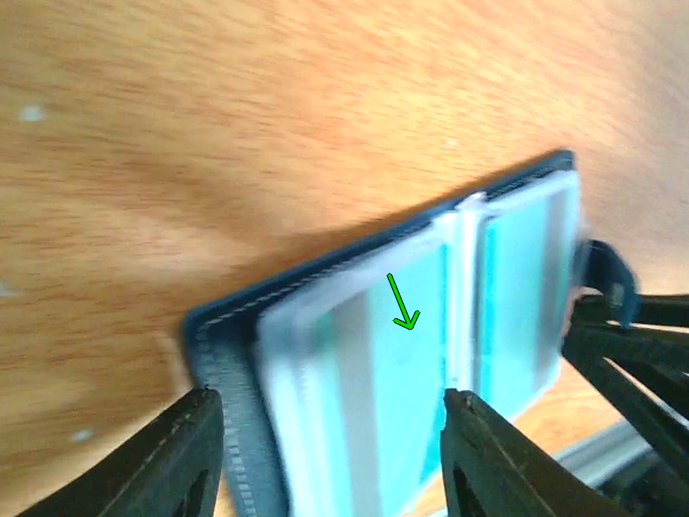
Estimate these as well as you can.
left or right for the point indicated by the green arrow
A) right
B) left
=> A
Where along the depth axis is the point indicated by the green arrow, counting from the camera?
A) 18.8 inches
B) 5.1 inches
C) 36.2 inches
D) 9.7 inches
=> B
